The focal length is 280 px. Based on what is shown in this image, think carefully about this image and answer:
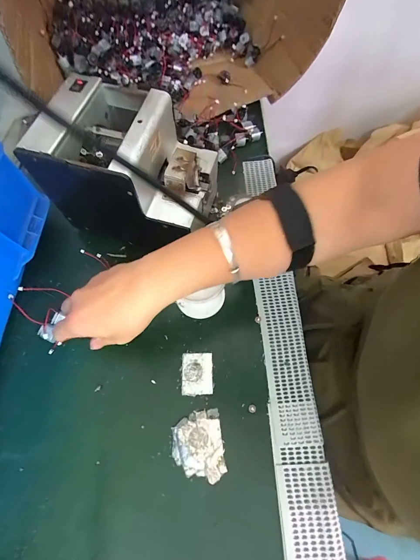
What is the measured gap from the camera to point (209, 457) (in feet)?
0.956

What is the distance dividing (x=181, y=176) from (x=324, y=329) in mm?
268

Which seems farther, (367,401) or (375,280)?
(375,280)

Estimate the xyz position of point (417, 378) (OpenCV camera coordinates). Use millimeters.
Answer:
(136, 65, 181)

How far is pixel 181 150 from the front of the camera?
32.2cm

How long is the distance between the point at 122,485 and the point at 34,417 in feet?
0.407

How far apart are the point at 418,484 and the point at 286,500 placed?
152 millimetres

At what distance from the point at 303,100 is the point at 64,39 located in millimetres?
582

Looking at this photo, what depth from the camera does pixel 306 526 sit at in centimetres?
26.7

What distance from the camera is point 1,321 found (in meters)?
0.334

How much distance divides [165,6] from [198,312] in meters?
0.551

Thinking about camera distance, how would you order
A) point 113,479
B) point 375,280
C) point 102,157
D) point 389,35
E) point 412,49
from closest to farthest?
1. point 113,479
2. point 102,157
3. point 375,280
4. point 389,35
5. point 412,49

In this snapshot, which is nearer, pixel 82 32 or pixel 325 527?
pixel 325 527

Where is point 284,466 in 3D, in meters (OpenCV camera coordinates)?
(0.077, 0.194, 0.287)

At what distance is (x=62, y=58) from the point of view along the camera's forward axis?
1.465 feet

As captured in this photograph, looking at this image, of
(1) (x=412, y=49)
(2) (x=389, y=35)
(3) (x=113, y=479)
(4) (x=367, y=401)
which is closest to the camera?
(4) (x=367, y=401)

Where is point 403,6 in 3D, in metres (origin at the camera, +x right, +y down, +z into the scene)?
(0.274, -0.388, 0.392)

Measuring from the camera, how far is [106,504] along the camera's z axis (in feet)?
0.933

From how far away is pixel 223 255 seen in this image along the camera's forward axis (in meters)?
0.227

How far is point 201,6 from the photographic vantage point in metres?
0.510

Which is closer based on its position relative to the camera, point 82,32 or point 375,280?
point 375,280

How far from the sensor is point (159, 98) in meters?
0.295

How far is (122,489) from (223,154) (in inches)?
18.10
